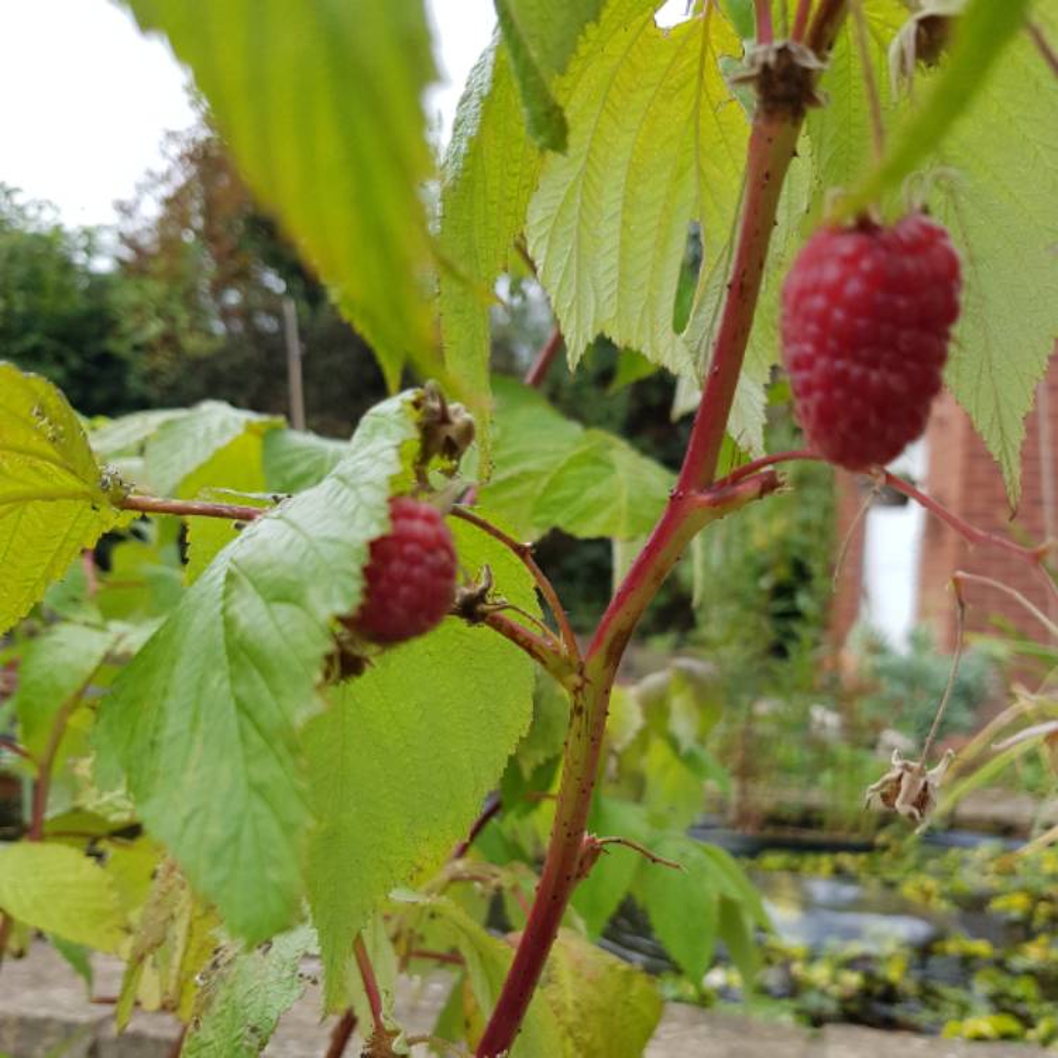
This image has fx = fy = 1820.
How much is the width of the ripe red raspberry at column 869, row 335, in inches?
0.7 inches
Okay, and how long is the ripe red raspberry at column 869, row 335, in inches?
1.0 inches
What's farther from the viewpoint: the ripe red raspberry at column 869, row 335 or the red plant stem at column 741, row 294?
The red plant stem
